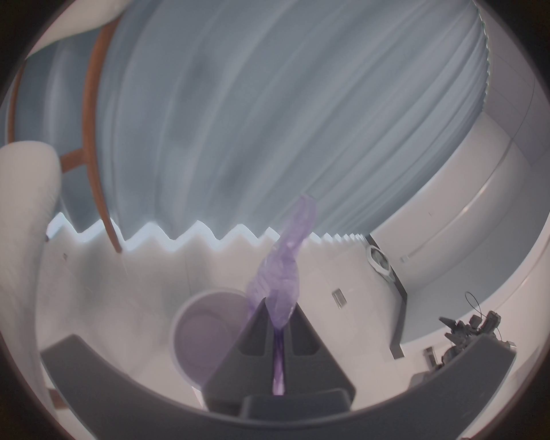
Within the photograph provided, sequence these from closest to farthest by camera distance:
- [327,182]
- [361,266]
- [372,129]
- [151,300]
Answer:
[151,300] → [372,129] → [327,182] → [361,266]

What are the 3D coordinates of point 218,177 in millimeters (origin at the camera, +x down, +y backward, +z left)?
(-142, -464, 185)

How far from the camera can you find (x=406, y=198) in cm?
146.1

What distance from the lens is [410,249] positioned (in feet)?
5.12

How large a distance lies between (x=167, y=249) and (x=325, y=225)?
943mm

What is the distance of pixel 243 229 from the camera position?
80.6cm

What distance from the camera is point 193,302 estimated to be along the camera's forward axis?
0.966 feet

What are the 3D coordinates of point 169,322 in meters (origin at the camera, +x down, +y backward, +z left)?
(0.321, -0.348, 0.331)

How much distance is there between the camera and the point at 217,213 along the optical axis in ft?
1.94

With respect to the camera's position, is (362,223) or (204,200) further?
(362,223)

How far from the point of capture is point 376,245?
75.49 inches

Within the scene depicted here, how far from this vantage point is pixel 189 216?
0.50 meters

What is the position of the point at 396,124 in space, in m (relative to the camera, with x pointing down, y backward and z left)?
(-0.438, -0.476, -0.553)

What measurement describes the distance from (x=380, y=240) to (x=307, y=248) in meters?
1.57

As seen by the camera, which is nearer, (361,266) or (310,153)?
(310,153)

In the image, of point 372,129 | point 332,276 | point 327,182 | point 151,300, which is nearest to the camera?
point 151,300

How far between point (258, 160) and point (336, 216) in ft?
2.41

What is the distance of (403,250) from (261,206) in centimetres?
210.8

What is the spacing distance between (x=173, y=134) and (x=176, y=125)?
0.02m

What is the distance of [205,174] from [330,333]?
919 mm

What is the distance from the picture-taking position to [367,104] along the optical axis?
390mm

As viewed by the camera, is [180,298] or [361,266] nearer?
[180,298]

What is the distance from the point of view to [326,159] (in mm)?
545
